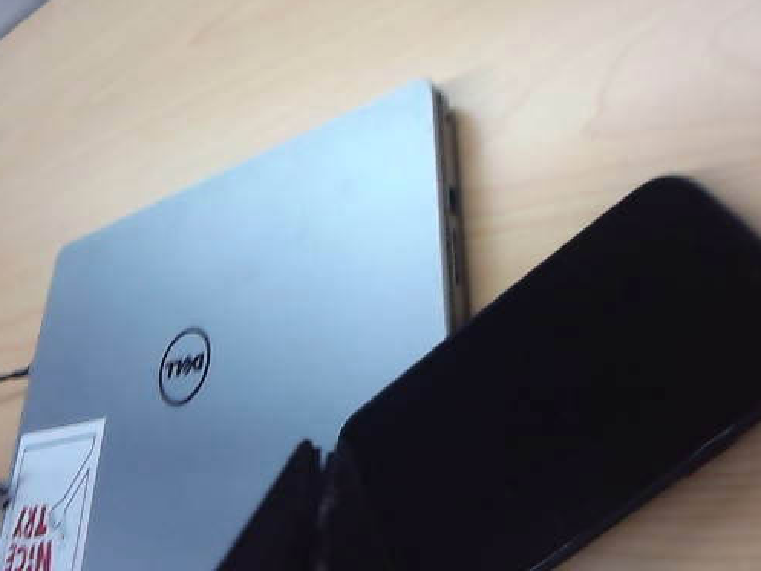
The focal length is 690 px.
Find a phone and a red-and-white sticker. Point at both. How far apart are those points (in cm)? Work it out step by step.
Phone: at (666, 329), depth ≈ 22.6 cm
Red-and-white sticker: at (48, 516), depth ≈ 38.3 cm
Gap in the image plane ≈ 30.7 cm
Depth gap = 38.3 − 22.6 = 15.7 cm
Distance = √(gap in the image plane² + depth gap²) = √(30.7² + 15.7²) = 34.5 cm
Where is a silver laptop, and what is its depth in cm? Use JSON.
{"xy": [221, 325], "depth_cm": 35.4}
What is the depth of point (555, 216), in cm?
28.3
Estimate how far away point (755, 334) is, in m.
0.21
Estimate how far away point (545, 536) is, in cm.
21.2
